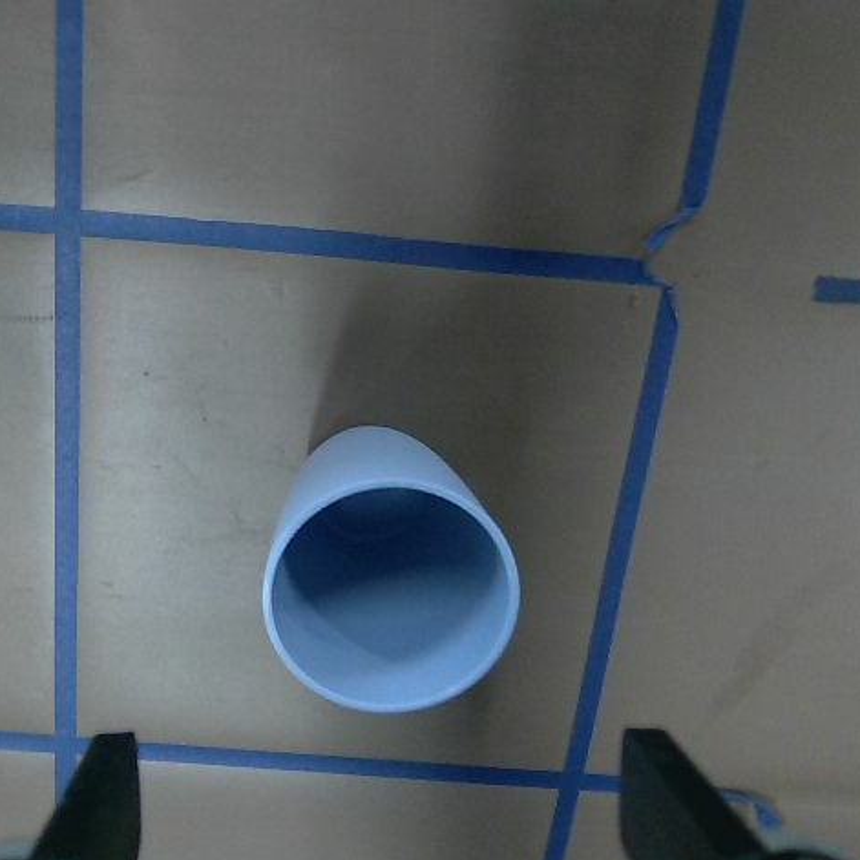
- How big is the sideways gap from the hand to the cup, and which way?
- right: 1.7 cm
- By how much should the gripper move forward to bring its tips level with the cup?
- about 17.2 cm
